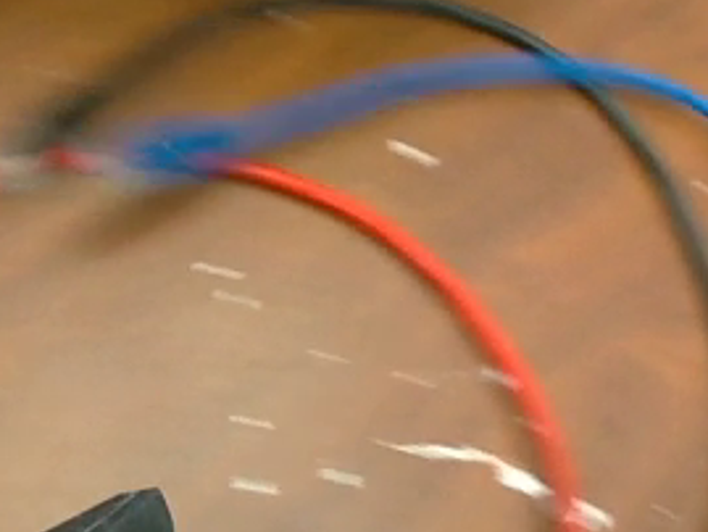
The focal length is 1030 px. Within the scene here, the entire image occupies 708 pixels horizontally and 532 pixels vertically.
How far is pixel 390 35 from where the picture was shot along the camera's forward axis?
377mm

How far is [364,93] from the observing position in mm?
364

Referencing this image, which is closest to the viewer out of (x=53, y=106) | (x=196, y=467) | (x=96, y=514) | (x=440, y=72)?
(x=96, y=514)

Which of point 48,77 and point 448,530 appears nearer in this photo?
point 448,530

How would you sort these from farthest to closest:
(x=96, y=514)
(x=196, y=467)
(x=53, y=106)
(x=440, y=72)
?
(x=440, y=72) > (x=53, y=106) > (x=196, y=467) > (x=96, y=514)

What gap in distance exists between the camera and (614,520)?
327 millimetres

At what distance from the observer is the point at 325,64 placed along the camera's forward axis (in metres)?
0.365

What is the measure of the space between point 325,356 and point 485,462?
0.200 ft

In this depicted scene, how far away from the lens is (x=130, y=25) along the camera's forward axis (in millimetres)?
350

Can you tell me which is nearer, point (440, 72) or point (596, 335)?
point (596, 335)

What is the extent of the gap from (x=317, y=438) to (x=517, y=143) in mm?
135

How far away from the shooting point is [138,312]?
0.314 metres

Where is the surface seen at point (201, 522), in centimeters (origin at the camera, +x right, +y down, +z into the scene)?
(-4.2, 7.3, 29.5)

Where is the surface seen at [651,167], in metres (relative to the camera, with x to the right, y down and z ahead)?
(0.114, -0.038, 0.387)

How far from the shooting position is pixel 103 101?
337 mm

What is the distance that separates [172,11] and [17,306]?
113 millimetres

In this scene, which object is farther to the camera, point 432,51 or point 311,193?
point 432,51

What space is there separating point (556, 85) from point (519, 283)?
0.086 m

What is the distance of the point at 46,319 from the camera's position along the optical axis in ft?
1.004

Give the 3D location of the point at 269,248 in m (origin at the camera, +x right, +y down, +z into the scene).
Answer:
(-0.025, -0.005, 0.333)

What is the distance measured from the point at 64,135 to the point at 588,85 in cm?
18.9

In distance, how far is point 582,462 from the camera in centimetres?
33.3
